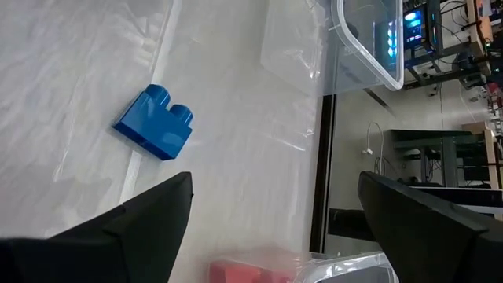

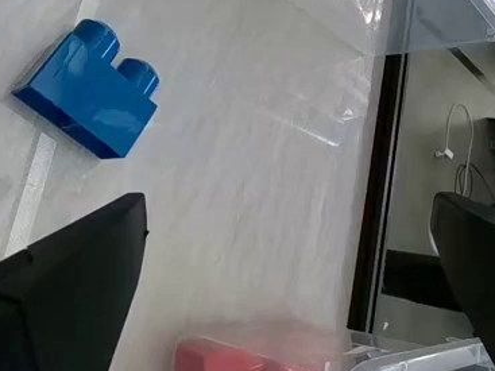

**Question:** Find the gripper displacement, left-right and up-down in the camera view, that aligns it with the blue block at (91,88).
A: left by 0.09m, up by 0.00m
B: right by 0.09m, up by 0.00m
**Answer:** A

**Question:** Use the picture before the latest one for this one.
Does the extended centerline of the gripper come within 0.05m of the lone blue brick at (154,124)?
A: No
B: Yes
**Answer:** A

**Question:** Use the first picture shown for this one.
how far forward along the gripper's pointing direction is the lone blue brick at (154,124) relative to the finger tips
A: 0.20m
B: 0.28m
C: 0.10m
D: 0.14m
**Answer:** D

